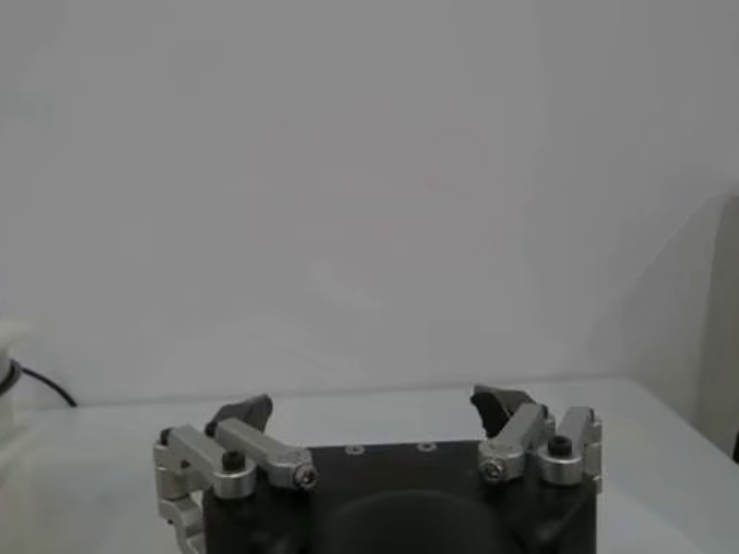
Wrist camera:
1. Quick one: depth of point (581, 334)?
approx. 0.600 meters
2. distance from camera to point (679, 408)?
approx. 0.608 meters
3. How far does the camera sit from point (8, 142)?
approx. 0.597 meters
